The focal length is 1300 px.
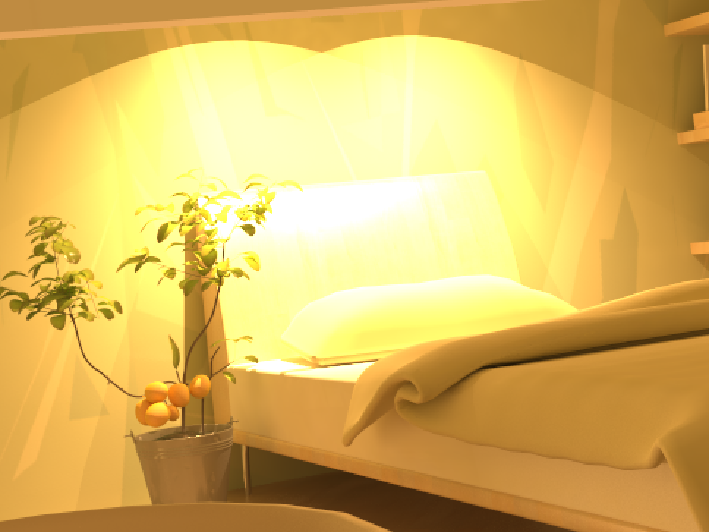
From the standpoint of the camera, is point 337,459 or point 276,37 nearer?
point 337,459

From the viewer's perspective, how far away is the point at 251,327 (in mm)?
3789

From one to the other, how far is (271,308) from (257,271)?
12 centimetres

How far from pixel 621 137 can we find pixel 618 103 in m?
0.12

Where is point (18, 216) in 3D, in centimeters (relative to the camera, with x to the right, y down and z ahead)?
(-96, -14, 371)

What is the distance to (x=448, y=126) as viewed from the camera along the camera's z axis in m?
4.32

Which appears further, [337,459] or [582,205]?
[582,205]

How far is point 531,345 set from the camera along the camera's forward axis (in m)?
2.53

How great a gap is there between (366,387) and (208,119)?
145 centimetres

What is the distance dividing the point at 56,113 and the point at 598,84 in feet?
6.35

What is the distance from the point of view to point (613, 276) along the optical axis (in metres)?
4.58

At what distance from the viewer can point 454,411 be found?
243cm

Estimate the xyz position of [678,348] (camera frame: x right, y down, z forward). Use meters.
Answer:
(0.62, 0.15, 2.51)

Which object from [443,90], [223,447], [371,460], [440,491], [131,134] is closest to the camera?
[440,491]

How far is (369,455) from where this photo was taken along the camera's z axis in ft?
9.60

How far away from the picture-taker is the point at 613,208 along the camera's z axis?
4.60 meters

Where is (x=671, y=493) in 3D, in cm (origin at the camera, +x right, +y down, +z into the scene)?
(47, 34, 198)

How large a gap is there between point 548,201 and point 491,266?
45 centimetres

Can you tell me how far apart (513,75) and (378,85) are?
1.72 feet

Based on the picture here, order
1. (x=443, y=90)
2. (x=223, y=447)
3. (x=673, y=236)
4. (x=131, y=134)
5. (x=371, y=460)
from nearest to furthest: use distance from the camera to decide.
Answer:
(x=371, y=460)
(x=223, y=447)
(x=131, y=134)
(x=443, y=90)
(x=673, y=236)

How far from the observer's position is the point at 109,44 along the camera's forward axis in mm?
3834

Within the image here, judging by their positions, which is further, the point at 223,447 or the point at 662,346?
the point at 223,447

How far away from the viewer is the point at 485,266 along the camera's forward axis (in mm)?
4155
